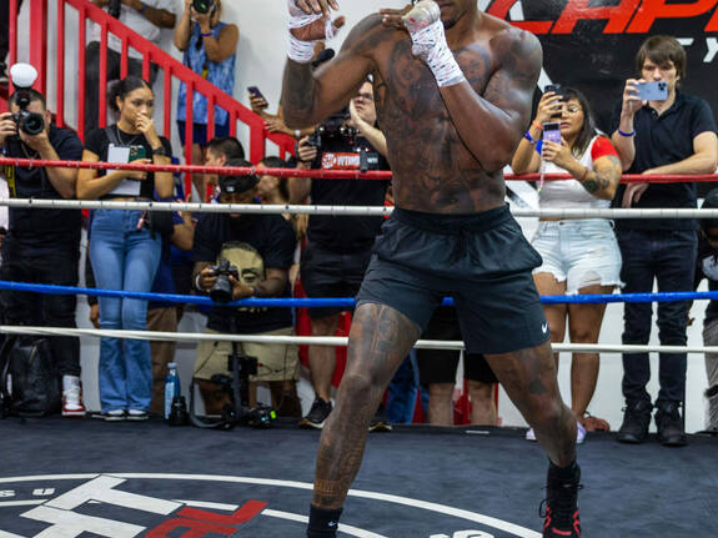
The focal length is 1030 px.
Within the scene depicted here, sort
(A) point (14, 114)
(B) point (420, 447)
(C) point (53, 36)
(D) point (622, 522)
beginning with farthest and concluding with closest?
1. (C) point (53, 36)
2. (A) point (14, 114)
3. (B) point (420, 447)
4. (D) point (622, 522)

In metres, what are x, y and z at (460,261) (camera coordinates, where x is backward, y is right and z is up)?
(-2.05, 0.20, 0.01)

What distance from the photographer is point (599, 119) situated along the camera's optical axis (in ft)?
18.6

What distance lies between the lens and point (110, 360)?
395 centimetres

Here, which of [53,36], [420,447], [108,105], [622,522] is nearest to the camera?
[622,522]

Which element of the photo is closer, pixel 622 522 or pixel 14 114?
pixel 622 522

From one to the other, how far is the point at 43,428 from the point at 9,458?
48 centimetres

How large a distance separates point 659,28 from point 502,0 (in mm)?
878

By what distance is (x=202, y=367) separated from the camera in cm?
418

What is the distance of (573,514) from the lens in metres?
2.21

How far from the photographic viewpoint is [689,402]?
5.75m

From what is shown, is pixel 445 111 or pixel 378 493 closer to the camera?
pixel 445 111

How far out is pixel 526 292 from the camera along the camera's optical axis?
211cm

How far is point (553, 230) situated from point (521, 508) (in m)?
1.33

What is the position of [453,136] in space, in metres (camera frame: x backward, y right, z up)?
(-2.03, 0.19, 0.26)

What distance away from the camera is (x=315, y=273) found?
150 inches

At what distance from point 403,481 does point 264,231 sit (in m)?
1.56

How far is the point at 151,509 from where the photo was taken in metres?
2.51

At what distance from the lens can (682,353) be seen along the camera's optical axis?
3.41 meters

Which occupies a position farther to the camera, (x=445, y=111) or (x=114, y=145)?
(x=114, y=145)

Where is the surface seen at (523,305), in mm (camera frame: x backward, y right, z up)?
(-2098, 338, -75)

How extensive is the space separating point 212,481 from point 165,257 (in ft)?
6.14

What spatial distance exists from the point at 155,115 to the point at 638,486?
398 cm
